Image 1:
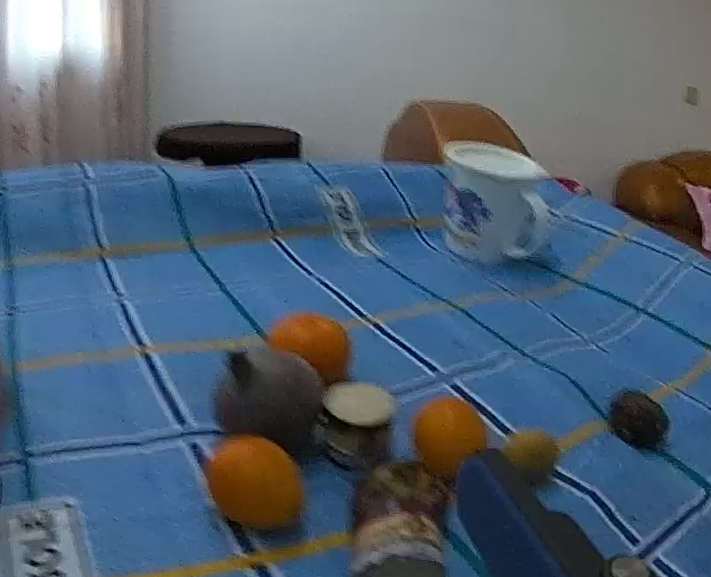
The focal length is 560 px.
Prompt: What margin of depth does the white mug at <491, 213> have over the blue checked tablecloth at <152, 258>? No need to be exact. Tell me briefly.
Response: Approximately 3 in.

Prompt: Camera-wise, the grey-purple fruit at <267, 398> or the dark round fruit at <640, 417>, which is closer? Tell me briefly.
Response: The grey-purple fruit is closest.

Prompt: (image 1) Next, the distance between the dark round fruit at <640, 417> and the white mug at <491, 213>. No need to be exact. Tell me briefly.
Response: The distance is about 11 in.

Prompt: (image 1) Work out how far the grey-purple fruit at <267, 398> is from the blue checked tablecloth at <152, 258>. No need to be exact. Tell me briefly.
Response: 10 in

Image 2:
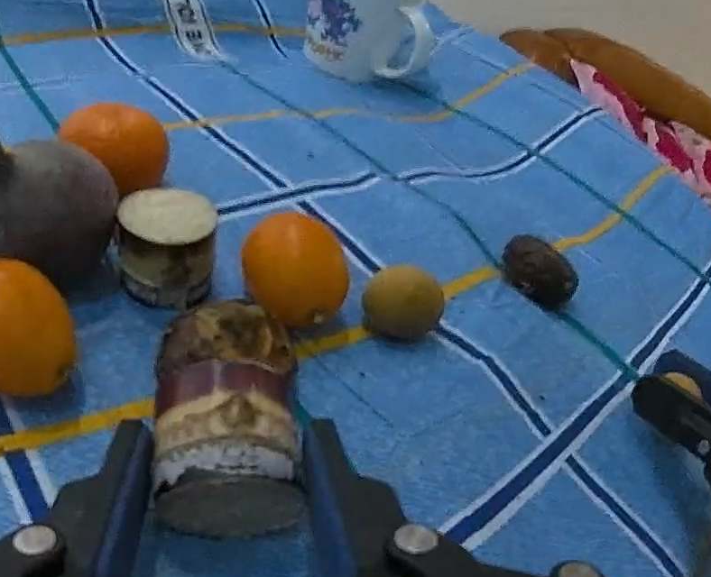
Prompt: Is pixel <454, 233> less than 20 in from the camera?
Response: Yes.

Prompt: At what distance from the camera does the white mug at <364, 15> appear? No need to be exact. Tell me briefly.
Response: The camera is 16 in from the white mug at <364, 15>.

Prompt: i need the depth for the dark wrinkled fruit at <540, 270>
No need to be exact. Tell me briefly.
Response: It's roughly 10 in from the lens.

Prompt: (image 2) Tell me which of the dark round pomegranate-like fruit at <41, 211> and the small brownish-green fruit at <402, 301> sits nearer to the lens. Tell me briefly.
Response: The dark round pomegranate-like fruit is the nearer one.

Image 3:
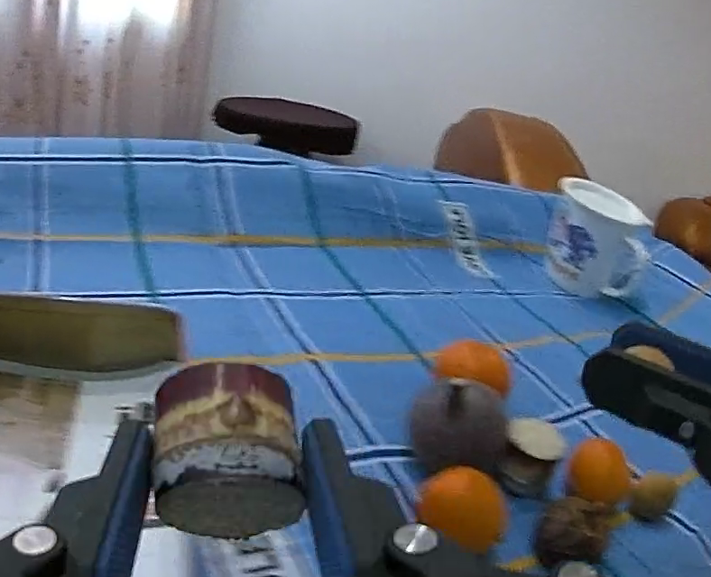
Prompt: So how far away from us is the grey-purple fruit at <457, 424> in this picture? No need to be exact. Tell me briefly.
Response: I'd say 10 in.

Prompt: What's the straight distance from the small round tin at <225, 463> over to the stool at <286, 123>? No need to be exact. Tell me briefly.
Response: approx 82 in

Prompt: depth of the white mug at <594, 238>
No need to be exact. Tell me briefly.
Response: About 20 in from the camera.

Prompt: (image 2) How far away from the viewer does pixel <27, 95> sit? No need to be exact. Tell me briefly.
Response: About 10 in.

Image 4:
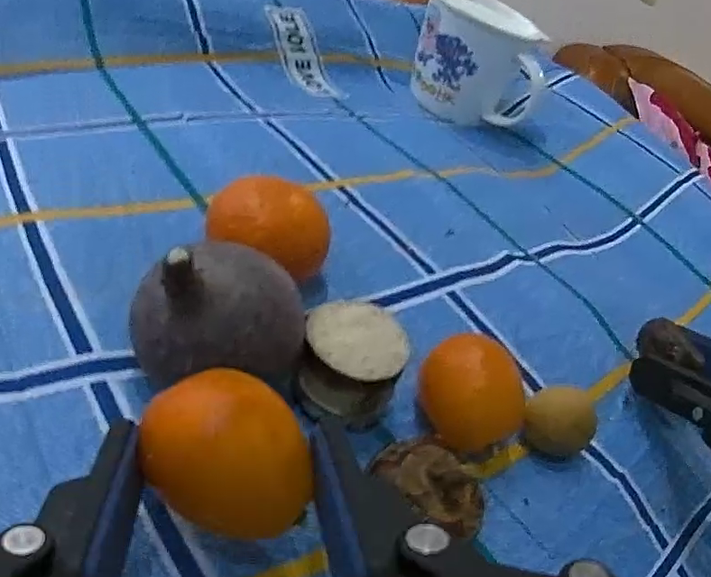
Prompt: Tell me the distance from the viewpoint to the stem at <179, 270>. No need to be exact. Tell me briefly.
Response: Close to 5 in.

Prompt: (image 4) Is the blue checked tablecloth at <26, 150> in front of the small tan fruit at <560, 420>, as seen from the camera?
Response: No.

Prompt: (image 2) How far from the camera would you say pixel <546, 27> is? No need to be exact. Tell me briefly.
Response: Around 103 in.

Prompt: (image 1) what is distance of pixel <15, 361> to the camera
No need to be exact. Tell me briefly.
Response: Roughly 11 in from the viewpoint.

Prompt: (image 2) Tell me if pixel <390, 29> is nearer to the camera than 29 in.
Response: Yes.

